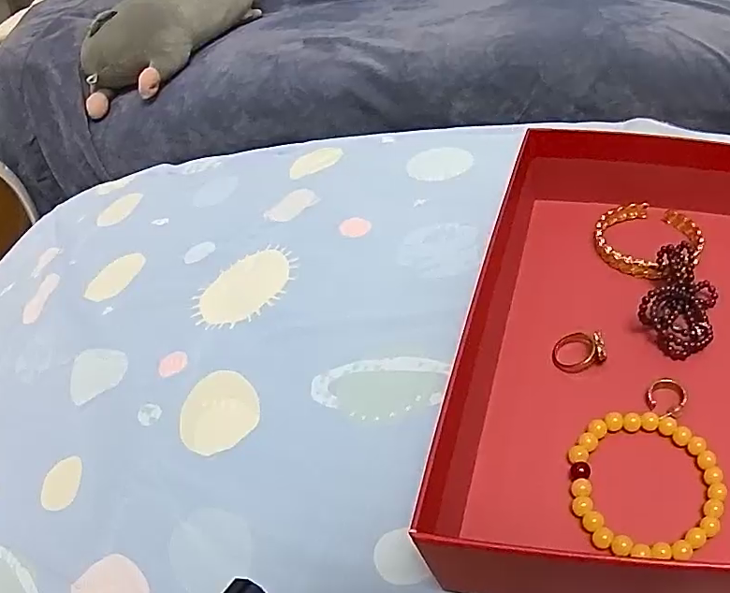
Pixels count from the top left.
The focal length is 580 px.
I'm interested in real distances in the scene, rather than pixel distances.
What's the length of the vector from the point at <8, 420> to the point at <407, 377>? 271 mm
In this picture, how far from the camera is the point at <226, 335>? 313 mm
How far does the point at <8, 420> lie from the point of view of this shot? 324 mm
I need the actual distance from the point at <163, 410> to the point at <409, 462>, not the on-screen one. 139 mm
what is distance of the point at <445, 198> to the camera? 360 mm
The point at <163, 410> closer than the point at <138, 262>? yes
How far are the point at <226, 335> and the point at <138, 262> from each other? 144 mm
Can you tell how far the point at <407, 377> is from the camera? 255 mm
